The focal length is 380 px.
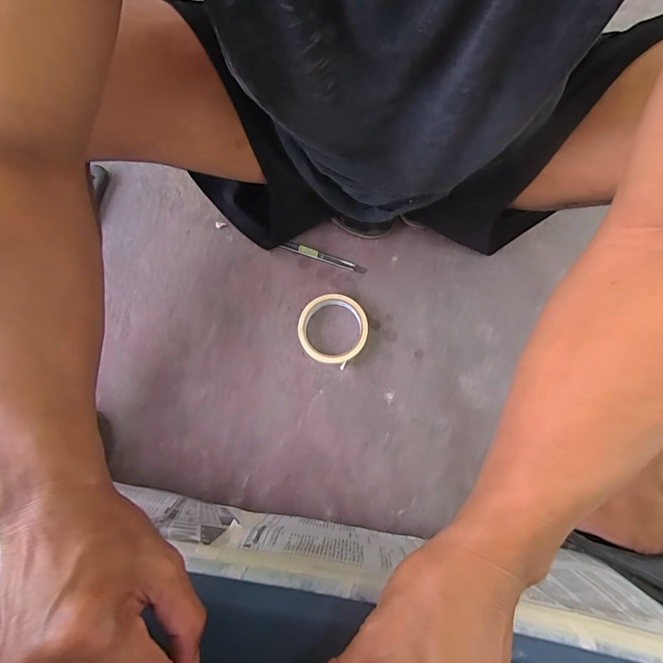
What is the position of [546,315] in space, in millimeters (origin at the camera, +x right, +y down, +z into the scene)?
(140, -11, 246)

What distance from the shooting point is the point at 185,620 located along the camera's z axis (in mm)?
206

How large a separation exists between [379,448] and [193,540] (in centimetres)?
24.8

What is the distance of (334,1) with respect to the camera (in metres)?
0.227

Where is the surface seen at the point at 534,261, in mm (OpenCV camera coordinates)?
(293, -100, 544)

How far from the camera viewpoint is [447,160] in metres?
0.317

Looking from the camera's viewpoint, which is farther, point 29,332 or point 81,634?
point 29,332

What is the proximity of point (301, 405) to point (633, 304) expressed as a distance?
383 mm

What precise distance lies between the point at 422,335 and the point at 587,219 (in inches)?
11.74

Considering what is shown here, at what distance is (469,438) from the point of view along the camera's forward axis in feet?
1.604

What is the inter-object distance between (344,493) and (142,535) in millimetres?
305

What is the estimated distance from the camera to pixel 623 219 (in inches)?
8.53

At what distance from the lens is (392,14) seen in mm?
221

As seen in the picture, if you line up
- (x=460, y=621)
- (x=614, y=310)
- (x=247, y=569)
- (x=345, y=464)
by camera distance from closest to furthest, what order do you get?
(x=460, y=621) → (x=614, y=310) → (x=247, y=569) → (x=345, y=464)

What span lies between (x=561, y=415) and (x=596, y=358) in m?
0.035

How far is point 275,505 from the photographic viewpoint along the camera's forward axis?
47.3cm

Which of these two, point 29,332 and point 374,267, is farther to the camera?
point 374,267

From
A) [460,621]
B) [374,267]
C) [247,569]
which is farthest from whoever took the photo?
[374,267]

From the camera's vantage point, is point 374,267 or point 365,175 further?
point 374,267

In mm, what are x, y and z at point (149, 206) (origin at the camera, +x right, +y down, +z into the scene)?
(-282, -193, 584)

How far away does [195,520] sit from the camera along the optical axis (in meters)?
0.375

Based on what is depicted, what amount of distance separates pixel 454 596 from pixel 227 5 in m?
0.347

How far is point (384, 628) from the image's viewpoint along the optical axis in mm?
192
